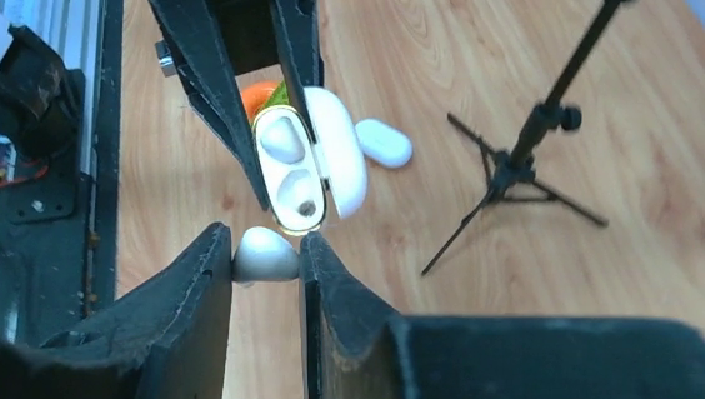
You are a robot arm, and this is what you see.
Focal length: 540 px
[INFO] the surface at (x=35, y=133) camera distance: 19.8 inches.
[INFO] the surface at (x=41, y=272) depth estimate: 19.6 inches.
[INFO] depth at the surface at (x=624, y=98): 24.9 inches.
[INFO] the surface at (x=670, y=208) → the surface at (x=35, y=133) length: 25.2 inches.
